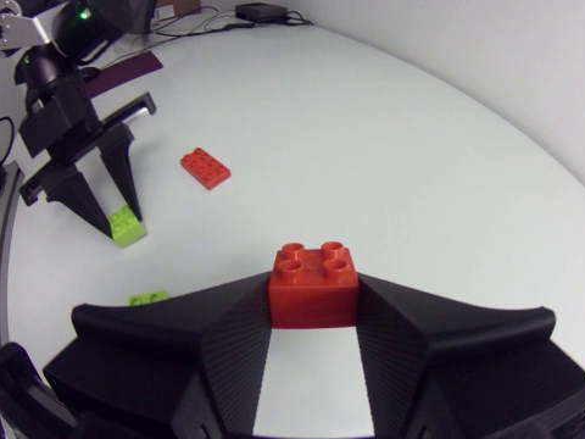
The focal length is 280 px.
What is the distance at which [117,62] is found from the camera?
64.1 centimetres

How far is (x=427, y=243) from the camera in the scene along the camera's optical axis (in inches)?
9.57

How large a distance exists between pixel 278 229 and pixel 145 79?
1.707 ft

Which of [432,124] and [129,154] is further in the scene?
[432,124]

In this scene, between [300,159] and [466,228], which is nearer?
[466,228]

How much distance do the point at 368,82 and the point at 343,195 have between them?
0.315 m

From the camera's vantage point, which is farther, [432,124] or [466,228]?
[432,124]

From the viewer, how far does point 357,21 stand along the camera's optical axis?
634 millimetres

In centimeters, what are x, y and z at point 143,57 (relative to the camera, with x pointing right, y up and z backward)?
(-45.3, 46.1, -62.8)

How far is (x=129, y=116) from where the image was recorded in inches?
8.03

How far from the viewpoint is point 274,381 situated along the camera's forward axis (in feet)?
0.566

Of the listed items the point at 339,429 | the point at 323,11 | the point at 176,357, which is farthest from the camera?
the point at 323,11

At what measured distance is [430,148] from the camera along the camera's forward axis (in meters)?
0.338

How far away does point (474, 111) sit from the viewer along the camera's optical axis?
0.424 meters

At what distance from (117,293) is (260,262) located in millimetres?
137

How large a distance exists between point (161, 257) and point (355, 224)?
0.604 ft

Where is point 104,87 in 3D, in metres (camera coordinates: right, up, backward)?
(-0.479, 0.315, -0.514)

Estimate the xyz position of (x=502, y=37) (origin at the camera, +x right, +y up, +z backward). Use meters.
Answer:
(0.402, 0.355, -0.334)

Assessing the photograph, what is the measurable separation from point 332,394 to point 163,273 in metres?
0.168

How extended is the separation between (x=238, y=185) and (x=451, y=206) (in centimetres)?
23.4

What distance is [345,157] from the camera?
1.047 ft

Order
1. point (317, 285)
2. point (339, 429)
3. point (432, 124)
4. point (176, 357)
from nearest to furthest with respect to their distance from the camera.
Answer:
1. point (176, 357)
2. point (317, 285)
3. point (339, 429)
4. point (432, 124)

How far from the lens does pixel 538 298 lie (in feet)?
0.634
